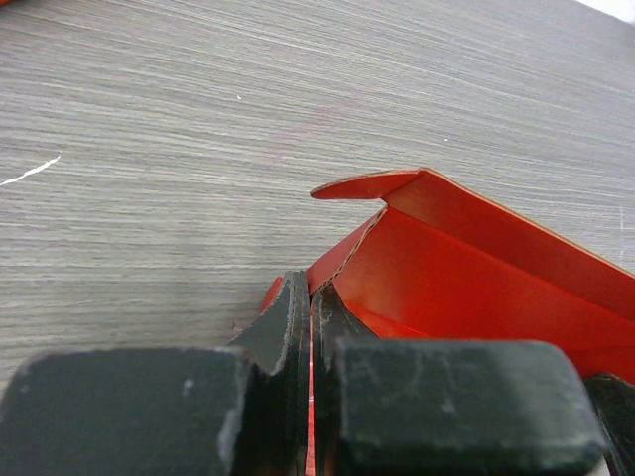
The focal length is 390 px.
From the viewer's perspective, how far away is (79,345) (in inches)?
6.03

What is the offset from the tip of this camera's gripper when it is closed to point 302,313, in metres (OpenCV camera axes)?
(-0.001, 0.002, -0.042)

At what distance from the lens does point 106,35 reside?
8.27 inches

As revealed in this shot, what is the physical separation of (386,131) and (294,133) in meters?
0.07

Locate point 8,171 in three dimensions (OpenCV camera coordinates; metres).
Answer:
(-0.134, -0.030, 0.167)

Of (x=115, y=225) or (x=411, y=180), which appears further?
(x=115, y=225)

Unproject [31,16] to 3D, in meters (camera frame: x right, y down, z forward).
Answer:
(-0.146, -0.114, 0.197)

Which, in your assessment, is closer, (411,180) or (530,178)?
(411,180)

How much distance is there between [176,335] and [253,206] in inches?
2.96

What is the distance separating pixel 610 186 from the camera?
35.5 cm

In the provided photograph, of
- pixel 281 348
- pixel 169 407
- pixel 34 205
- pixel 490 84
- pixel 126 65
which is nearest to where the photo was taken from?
pixel 169 407

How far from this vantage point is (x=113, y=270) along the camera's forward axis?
0.551ft

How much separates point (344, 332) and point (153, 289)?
0.373 feet

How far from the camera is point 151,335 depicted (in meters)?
0.16

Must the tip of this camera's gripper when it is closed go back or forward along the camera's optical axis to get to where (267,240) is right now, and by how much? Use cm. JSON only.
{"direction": "forward", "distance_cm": 5.2}

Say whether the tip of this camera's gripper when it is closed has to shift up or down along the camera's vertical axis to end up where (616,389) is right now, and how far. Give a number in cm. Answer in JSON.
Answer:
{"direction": "down", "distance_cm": 3.7}

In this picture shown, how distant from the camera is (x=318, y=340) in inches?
3.40

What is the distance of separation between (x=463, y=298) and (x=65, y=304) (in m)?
0.16

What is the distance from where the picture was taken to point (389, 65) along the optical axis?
0.968 ft

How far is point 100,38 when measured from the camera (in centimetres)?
20.8

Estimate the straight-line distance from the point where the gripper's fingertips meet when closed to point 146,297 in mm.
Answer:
75

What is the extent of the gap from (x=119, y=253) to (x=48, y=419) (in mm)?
157

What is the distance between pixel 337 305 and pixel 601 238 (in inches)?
12.22

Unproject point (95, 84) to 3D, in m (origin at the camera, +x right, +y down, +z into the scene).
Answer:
(-0.114, -0.079, 0.197)

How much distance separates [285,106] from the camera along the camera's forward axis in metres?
0.24

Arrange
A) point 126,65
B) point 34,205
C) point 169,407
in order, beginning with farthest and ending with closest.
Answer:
point 126,65
point 34,205
point 169,407

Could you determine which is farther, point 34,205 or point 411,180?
point 34,205
